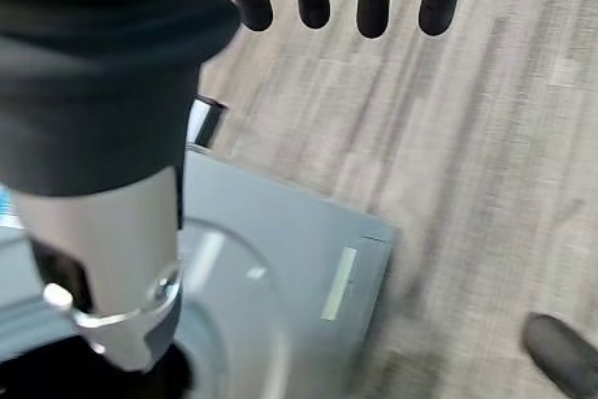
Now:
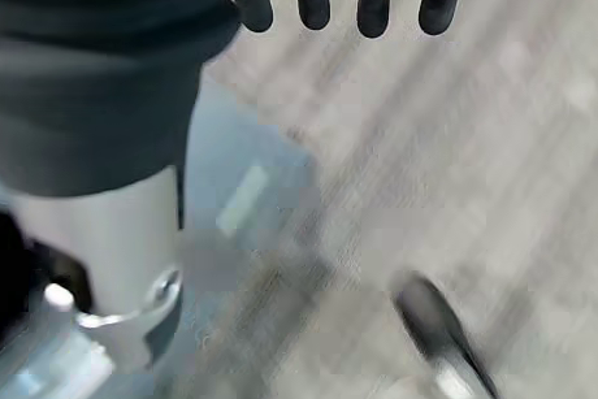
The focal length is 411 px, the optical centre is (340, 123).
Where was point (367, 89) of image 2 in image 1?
[429, 148]
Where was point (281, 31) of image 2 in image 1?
[337, 123]
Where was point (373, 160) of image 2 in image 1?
[458, 213]
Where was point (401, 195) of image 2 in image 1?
[498, 240]
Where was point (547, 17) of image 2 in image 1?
[578, 31]
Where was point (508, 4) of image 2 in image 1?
[535, 33]
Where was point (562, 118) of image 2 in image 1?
out of view
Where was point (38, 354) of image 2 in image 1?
out of view
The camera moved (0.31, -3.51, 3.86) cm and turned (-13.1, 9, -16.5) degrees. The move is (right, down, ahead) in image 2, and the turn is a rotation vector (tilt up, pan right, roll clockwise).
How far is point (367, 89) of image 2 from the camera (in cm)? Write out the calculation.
In image 1: (429, 148)
Lens distortion: small
Corrected for the turn = (429, 148) rotated by (13.1, -9, 16.5) degrees = (367, 70)
Parallax in y = 70 − 89 = -19 px
Pixels from centre = 70 − 123 = -53 px
Depth = (focal length × move down − pixels from centre × move ahead) ÷ parallax = (411 × (-3.51) − (-53) × 3.86) ÷ (-19) = (-1442.61 − (-204.58)) ÷ (-19) = -1238.03 ÷ (-19) = 65.2 cm
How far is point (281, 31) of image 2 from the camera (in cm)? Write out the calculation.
In image 1: (337, 123)
Lens distortion: small
Corrected for the turn = (337, 123) rotated by (13.1, -9, 16.5) degrees = (286, 17)
Parallax in y = 17 − 31 = -14 px
Pixels from centre = 17 − 123 = -106 px
Depth = (focal length × move down − pixels from centre × move ahead) ÷ parallax = (411 × (-3.51) − (-106) × 3.86) ÷ (-14) = (-1442.61 − (-409.16)) ÷ (-14) = -1033.45 ÷ (-14) = 73.8 cm
